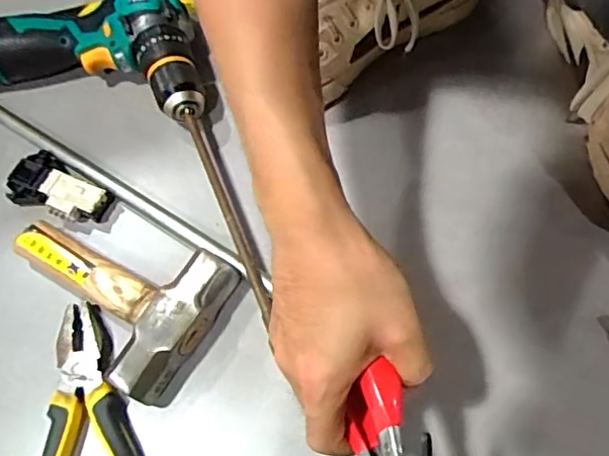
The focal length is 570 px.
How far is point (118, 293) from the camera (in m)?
0.408
